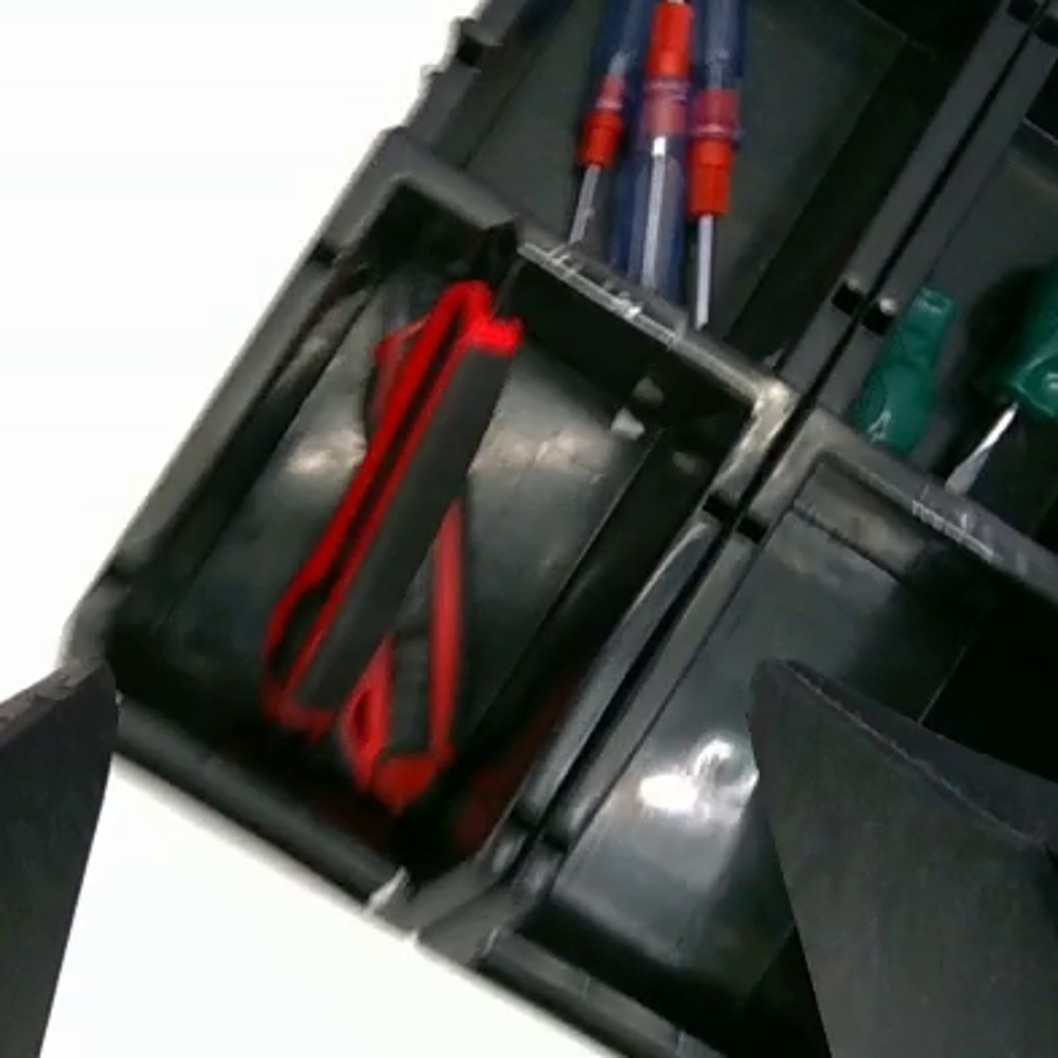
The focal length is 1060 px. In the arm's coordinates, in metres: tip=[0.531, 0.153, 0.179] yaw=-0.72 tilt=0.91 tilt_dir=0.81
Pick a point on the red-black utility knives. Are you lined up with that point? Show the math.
Red-black utility knives: at (405, 545)
Spot straight below the gripper: (397, 641)
Error right in the picture ≈ 0.001 m
Error up in the picture ≈ 0.026 m
Picture right, in the arm's axes = (cos(yaw), sin(yaw)) = (cos(-0.72), sin(-0.72)) = (0.752, -0.659)
Picture up, in the arm's axes = (-sin(yaw), cos(yaw)) = (0.659, 0.752)
Move = error right * picture right + error up * picture up = 0.001 * (0.752, -0.659) + 0.026 * (0.659, 0.752) = (0.018, 0.019) m
New position = tip + move = (0.531, 0.153) + (0.018, 0.019) = (0.549, 0.172) m
Distance to move = sqrt(0.018^2 + 0.019^2) = 0.026 m
Lined up (within 0.02 m)? 0.026 >= 0.02, so no
